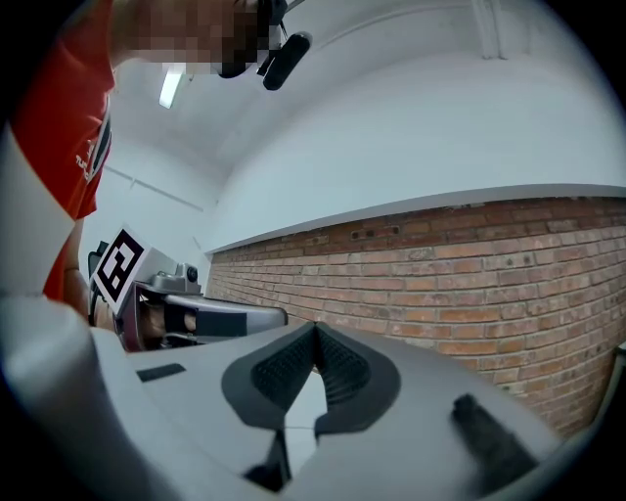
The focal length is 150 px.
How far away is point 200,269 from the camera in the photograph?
6.389 ft

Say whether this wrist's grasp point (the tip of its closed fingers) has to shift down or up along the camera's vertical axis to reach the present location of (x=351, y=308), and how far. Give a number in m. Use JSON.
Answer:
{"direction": "down", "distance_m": 0.208}

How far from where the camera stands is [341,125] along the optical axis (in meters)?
0.812

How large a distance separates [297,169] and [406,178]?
2.344 feet

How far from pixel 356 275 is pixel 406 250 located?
0.790 feet

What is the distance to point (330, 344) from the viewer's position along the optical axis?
88 mm

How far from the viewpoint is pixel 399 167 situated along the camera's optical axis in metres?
0.511

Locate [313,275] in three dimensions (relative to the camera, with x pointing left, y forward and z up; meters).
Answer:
(0.013, 0.803, -0.140)

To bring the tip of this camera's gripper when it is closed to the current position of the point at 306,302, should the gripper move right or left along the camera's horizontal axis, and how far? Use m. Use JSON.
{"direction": "left", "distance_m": 0.043}

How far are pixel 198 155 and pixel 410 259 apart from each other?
11.407 ft

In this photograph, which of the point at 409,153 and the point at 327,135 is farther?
the point at 327,135

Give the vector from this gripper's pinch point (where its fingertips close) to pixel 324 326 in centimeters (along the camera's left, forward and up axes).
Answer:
(-1.3, -0.4, -0.3)

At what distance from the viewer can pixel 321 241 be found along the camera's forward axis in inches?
33.01

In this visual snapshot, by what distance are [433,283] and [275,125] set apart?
2401 millimetres

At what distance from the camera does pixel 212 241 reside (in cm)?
179.7

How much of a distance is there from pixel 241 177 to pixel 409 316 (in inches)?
89.34

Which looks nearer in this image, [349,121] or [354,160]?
[354,160]

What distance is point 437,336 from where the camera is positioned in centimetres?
39.2

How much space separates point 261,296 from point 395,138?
49.86 inches

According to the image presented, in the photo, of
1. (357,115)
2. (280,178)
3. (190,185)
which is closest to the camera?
(357,115)

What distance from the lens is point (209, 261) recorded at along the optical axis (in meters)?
2.074

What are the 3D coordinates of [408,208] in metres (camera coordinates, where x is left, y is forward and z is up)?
(-0.367, 0.520, 0.163)

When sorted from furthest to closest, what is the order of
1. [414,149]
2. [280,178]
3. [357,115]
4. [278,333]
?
[280,178] → [357,115] → [414,149] → [278,333]

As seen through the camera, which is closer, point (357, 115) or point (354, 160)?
point (354, 160)

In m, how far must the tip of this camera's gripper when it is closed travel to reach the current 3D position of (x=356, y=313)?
0.575

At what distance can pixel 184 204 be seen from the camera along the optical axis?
1.869 m

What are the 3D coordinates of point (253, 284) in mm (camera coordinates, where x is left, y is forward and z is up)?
(505, 1139, -279)
